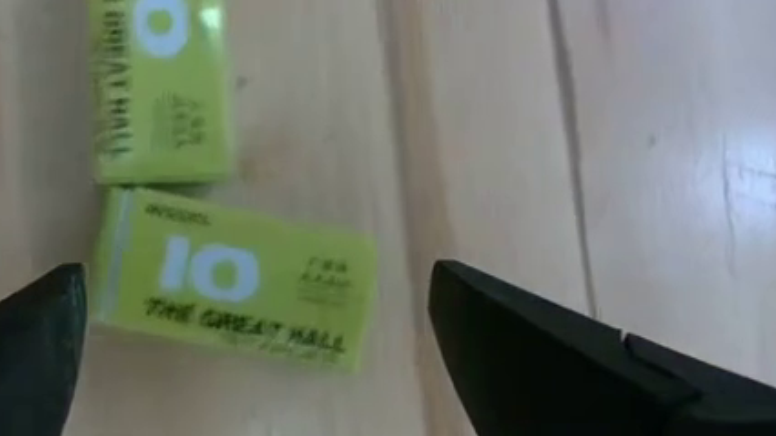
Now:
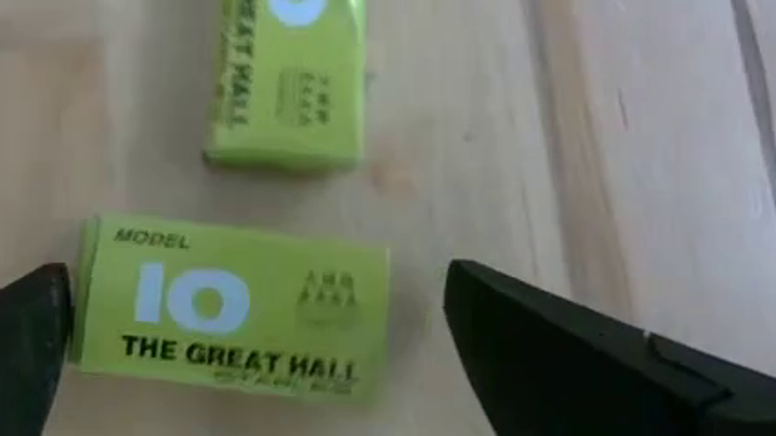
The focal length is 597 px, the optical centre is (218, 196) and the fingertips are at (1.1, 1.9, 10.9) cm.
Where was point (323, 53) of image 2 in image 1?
[190, 80]
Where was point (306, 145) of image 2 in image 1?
[183, 164]
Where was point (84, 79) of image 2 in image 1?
out of view
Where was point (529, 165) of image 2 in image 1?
[379, 163]
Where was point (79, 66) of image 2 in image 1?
out of view
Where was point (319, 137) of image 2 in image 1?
[194, 156]
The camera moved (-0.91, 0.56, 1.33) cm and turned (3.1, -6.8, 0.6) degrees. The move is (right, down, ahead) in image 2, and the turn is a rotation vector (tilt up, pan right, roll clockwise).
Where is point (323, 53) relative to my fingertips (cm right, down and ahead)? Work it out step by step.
In image 1: (190, 80)
Lens distortion: small
Corrected for the turn = (190, 80) rotated by (-3.1, 6.8, -0.6) degrees = (260, 113)
Disparity in x = 260 − 323 = -63 px
Pixels from centre = 260 − 218 = 42 px
Depth = (focal length × move right − pixels from centre × move ahead) ÷ disparity = (597 × (-0.91) − 42 × 1.33) ÷ (-63) = (-543.27 − 55.86) ÷ (-63) = -599.13 ÷ (-63) = 9.5 cm
Right of the camera = (x − centre x) × depth ÷ focal length = (323 − 218) × 9.5 ÷ 597 = 1.7 cm
Down from the camera = (y − centre y) × depth ÷ focal length = (53 − 196) × 9.5 ÷ 597 = -2.3 cm
From the fingertips = (right, down, depth) − fingertips = (1.7, -2.3, 9.5) − (1.1, 1.9, 10.9) = (0.6, -4.2, -1.4) cm
Would closing now pinch that exact spot? no
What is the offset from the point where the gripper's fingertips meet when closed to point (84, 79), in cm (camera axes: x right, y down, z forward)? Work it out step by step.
In image 1: out of view, so can't triangulate
Depth by eye ≈ 11.9 cm
Right of the camera = (x − centre x) × depth ÷ focal length = (84 − 218) × 11.9 ÷ 597 = -2.7 cm
Down from the camera = (y − centre y) × depth ÷ focal length = (79 − 196) × 11.9 ÷ 597 = -2.3 cm
From the fingertips = (right, down, depth) − fingertips = (-2.7, -2.3, 11.9) − (1.1, 1.9, 10.9) = (-3.8, -4.2, 1.0) cm
Would closing now pinch that exact spot? no
